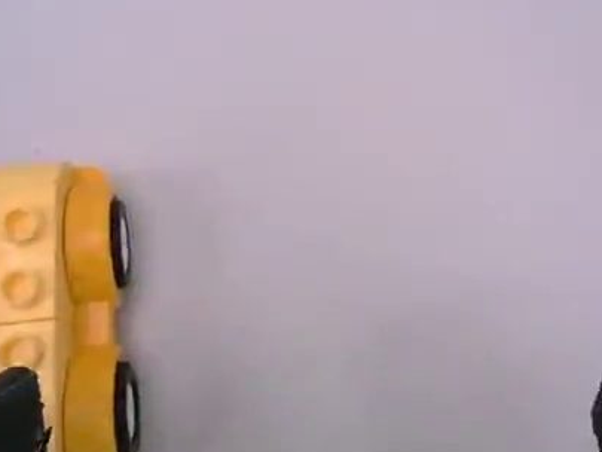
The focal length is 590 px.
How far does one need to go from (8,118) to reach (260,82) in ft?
0.288

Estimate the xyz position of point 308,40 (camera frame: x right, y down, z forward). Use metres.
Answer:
(0.003, -0.072, 0.221)

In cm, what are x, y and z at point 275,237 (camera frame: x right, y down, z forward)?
(-0.8, 0.4, 19.9)

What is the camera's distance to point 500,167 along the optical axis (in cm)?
21.8

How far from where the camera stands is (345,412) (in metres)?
0.187

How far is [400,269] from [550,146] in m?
0.081

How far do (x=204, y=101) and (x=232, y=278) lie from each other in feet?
0.213

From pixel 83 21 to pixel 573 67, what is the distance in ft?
0.642

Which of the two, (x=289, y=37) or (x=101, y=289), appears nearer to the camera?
(x=101, y=289)

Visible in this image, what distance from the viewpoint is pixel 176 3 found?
21.8cm

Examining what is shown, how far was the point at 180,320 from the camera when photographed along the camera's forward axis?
7.39 inches

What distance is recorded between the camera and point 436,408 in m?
0.191

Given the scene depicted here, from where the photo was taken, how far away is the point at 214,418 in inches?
7.14

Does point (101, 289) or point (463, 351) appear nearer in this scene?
point (101, 289)

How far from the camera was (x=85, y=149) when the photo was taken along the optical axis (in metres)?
0.199

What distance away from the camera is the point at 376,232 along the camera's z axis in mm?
204

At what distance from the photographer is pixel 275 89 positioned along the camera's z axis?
214 millimetres

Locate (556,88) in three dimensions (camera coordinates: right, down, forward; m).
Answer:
(0.105, -0.056, 0.232)

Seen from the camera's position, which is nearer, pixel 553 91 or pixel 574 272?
pixel 574 272

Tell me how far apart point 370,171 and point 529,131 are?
6.8 cm

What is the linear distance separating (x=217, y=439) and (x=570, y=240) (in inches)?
5.58

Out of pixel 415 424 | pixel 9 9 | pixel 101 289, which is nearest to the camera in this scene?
pixel 101 289

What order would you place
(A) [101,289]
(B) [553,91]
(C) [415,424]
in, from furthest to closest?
(B) [553,91], (C) [415,424], (A) [101,289]
